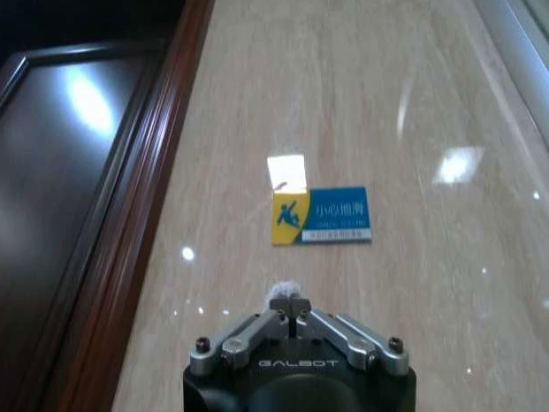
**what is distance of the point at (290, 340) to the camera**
About 5.3 inches.

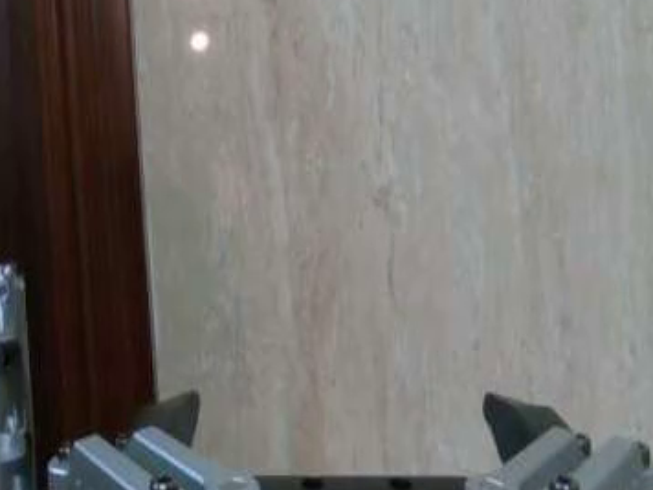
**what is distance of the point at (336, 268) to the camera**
About 14.1 inches.

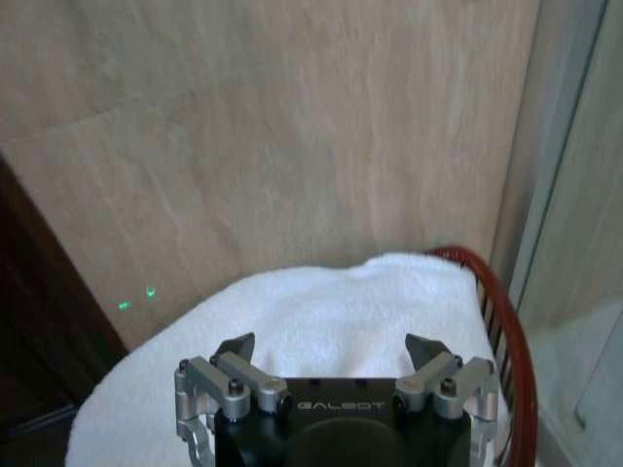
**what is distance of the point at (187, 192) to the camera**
About 11.1 inches.

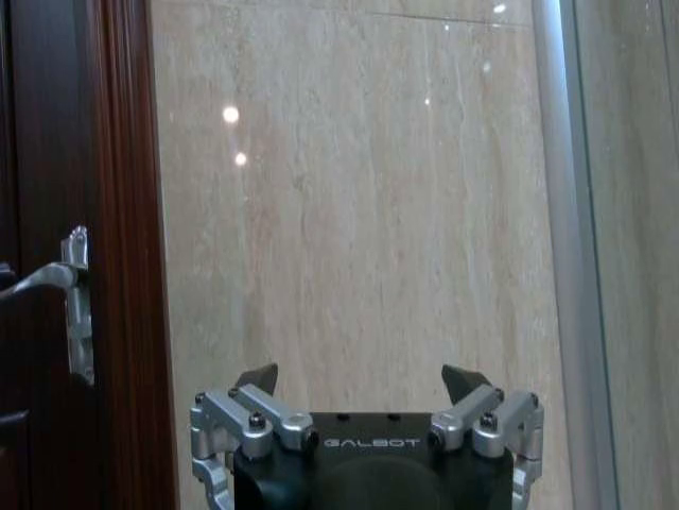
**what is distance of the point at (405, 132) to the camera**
About 16.2 inches.

